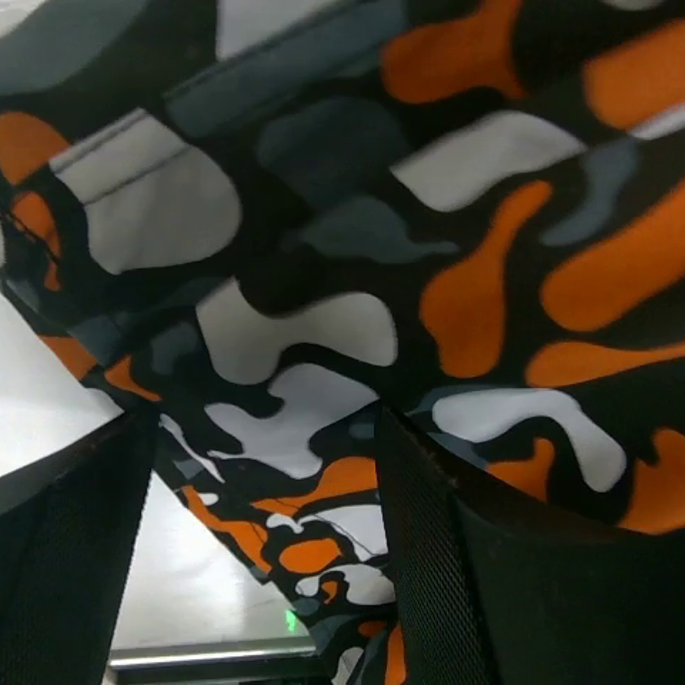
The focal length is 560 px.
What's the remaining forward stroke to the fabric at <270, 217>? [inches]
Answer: 0.3 inches
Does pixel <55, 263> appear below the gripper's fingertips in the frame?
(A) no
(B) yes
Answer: A
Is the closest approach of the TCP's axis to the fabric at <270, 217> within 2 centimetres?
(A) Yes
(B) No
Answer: B
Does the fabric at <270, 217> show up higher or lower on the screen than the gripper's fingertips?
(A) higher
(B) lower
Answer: A
